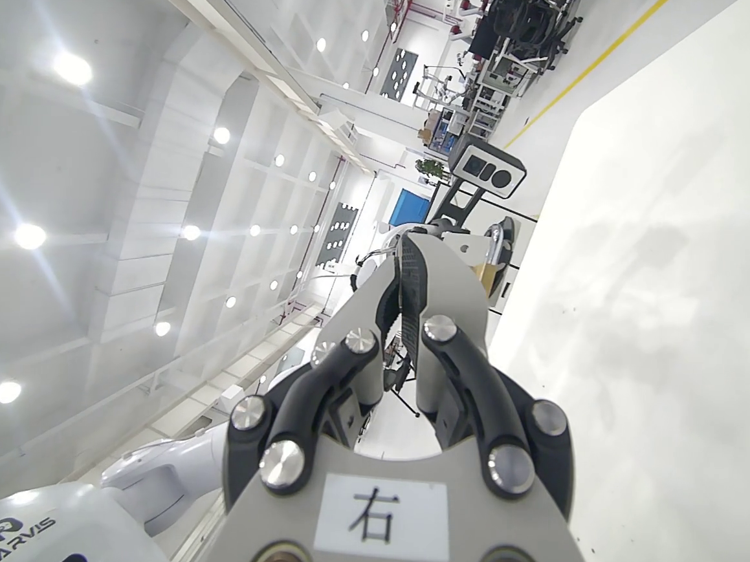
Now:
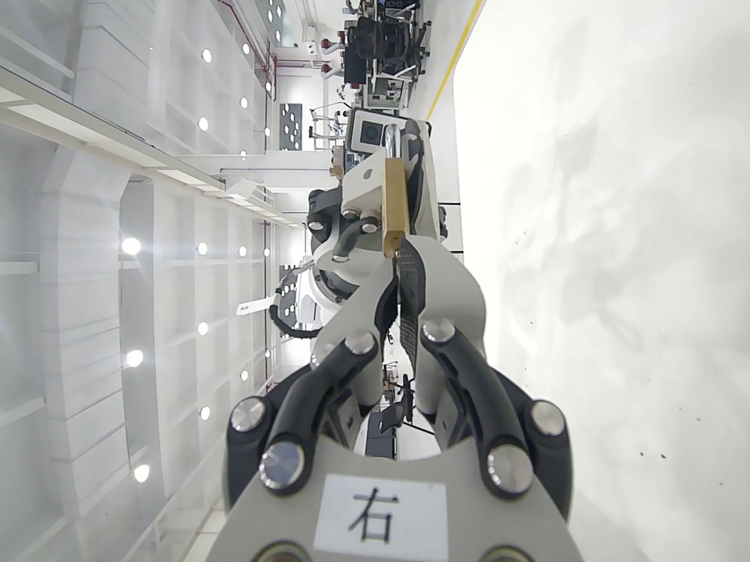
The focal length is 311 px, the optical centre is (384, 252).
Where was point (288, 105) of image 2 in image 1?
[404, 52]
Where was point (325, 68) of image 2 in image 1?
[455, 29]
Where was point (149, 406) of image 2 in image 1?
[187, 278]
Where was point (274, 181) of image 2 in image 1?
[363, 122]
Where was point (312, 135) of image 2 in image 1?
[416, 91]
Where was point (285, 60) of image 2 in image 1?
[419, 5]
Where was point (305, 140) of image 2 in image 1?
[407, 93]
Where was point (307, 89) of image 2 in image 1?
[428, 42]
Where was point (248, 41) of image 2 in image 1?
out of view
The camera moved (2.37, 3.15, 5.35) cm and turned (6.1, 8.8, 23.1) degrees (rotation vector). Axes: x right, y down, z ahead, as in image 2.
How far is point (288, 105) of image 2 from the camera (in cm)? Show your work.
Match in image 1: (404, 52)
Lens distortion: small
With the camera's turn undone = (404, 52) rotated by (-6.1, -8.8, -23.1) degrees = (287, 109)
Shift in y = 109 - 105 = 4 px, too small to triangulate
Depth ≈ 629.0 cm
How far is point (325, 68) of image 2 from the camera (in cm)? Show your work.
Match in image 1: (455, 29)
Lens distortion: small
With the camera's turn undone = (455, 29) rotated by (-6.1, -8.8, -23.1) degrees = (324, 75)
Shift in y = 75 - 68 = 7 px, too small to triangulate
Depth ≈ 600.9 cm
